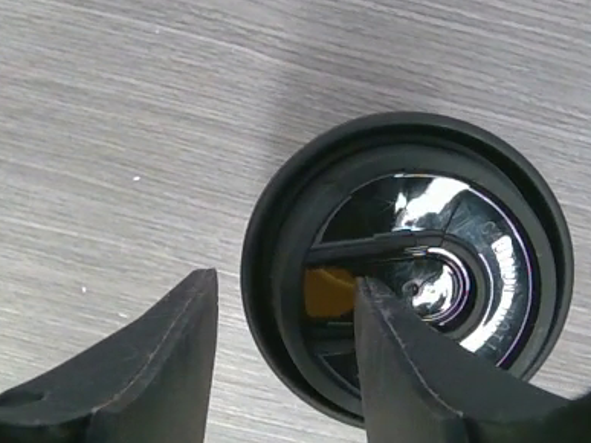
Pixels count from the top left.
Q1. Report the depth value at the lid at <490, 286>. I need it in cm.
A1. 15.7 centimetres.

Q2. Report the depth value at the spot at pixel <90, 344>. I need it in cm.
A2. 28.1 centimetres.

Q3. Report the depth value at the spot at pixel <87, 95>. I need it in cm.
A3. 26.2 centimetres.

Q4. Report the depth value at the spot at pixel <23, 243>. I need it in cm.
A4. 27.3 centimetres.

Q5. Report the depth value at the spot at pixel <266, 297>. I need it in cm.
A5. 16.3 centimetres.

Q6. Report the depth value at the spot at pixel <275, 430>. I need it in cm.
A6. 28.7 centimetres.

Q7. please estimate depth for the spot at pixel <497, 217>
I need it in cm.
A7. 15.5 centimetres.

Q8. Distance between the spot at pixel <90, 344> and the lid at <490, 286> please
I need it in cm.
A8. 19.7 centimetres.

